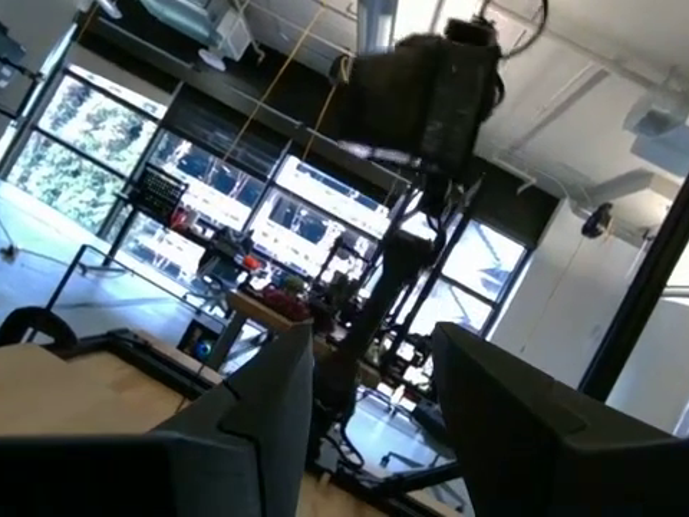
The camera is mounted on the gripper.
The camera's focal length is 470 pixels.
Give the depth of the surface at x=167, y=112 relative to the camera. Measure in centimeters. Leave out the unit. 482.0
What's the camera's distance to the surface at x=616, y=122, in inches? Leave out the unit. 137.3
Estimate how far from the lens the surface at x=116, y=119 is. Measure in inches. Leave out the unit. 189.2
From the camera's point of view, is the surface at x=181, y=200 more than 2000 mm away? Yes.
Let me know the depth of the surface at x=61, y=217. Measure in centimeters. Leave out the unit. 473.3
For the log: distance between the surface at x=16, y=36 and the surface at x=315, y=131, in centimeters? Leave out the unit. 285.2
